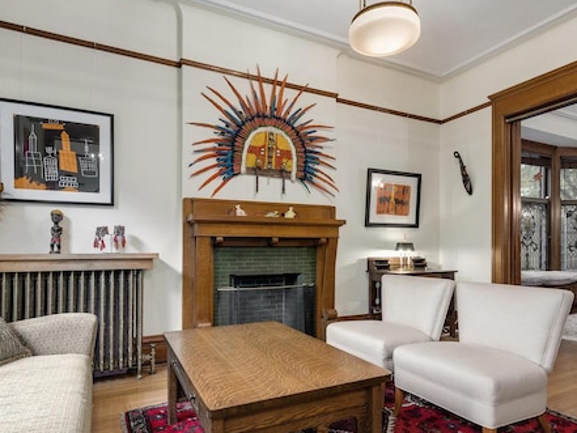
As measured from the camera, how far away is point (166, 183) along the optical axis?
11.4ft

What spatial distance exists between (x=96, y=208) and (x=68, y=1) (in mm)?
1626

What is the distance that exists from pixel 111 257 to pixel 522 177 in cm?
686

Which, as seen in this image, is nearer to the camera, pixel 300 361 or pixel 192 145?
pixel 300 361

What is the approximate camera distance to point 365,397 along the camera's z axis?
1.44 metres

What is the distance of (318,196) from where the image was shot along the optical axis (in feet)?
13.2

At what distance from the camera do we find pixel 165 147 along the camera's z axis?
11.5 feet

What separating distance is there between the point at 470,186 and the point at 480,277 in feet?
3.54

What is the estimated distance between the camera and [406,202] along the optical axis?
4.64 meters

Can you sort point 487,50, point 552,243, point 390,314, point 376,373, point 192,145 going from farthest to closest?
1. point 552,243
2. point 487,50
3. point 192,145
4. point 390,314
5. point 376,373

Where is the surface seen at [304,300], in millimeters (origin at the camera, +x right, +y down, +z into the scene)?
(164, 848, 3795)

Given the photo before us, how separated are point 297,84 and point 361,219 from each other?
1569 millimetres

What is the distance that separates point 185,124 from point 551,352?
3132mm

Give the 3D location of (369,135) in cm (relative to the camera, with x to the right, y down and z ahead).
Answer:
(95, -91, 451)

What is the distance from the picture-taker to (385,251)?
446cm

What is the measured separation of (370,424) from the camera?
144 centimetres

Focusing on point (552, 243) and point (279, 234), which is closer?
point (279, 234)

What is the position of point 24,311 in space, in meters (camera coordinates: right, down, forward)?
(-1.81, 0.67, 2.71)

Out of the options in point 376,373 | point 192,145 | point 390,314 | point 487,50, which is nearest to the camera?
point 376,373

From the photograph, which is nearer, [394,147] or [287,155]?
[287,155]

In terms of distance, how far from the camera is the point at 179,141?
139 inches

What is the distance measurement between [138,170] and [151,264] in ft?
2.90

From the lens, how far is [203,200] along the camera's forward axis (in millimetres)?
3477
